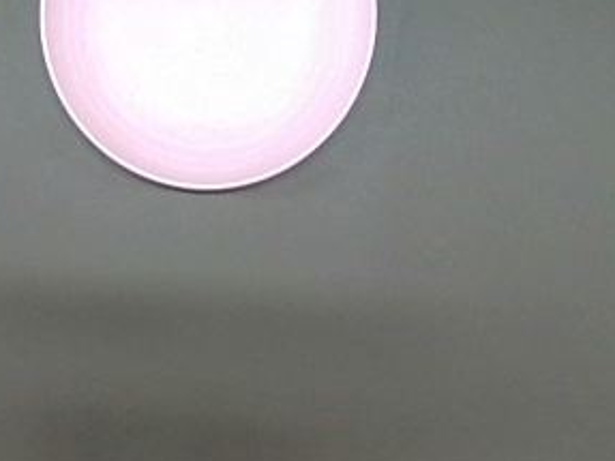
The distance between the lens and the pink plate at <208, 13> is 51.3 centimetres.
The direct distance between point <88, 191> and the pink plate at <208, 13> works out to 13.1 centimetres.
The distance from the camera to point <382, 249> is 54.5 centimetres.
Point <341, 277> lies at roughly 54.3 centimetres from the camera.
Point <50, 369> sits 52.4 centimetres from the camera.
Point <54, 455> lies at roughly 52.9 centimetres from the camera.
In camera coordinates, point <337, 236> has a depth of 54.1 centimetres.
